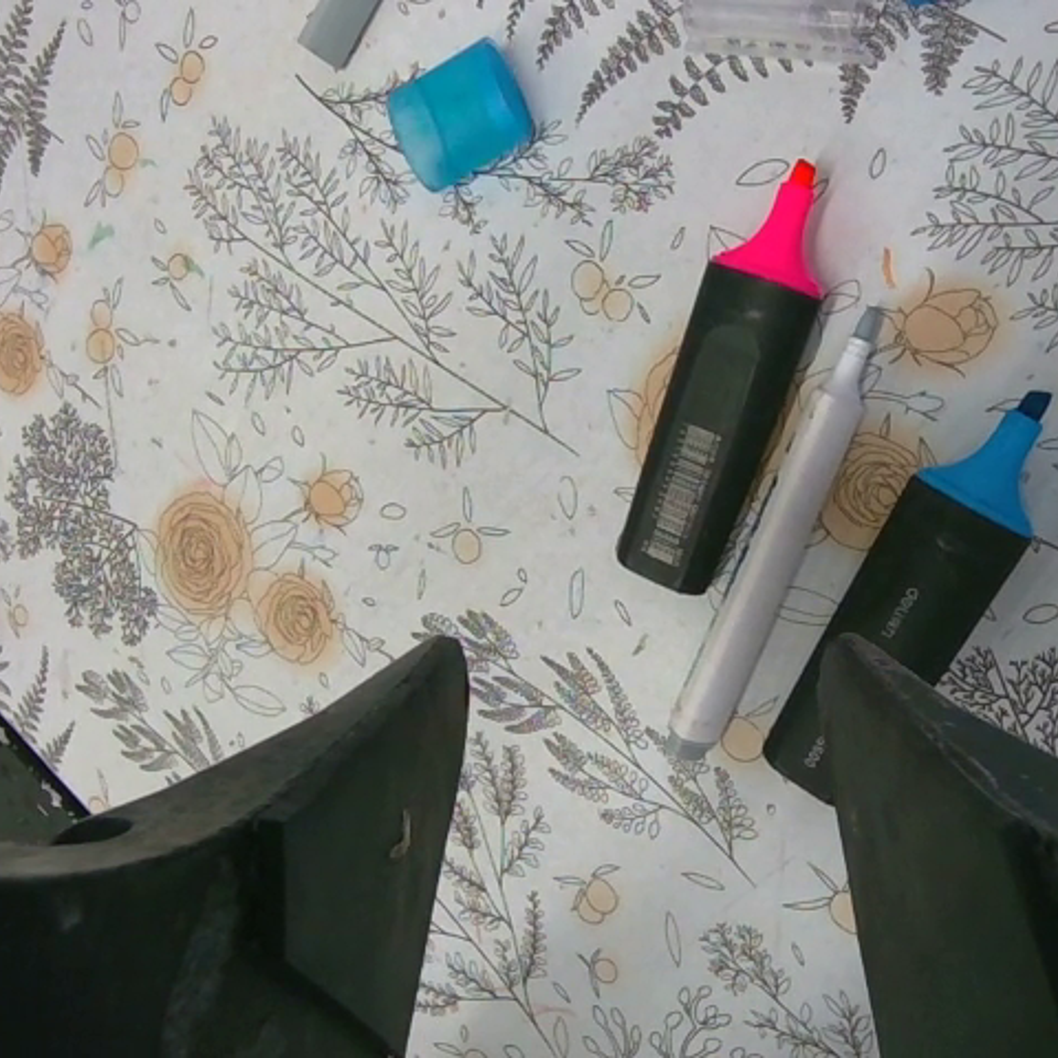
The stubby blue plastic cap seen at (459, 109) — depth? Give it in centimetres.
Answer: 23.4 centimetres
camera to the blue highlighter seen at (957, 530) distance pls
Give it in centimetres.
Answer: 19.4 centimetres
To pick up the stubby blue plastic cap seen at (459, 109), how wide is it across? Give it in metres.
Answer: 0.033 metres
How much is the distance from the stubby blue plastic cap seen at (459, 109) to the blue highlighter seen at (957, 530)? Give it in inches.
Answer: 6.2 inches
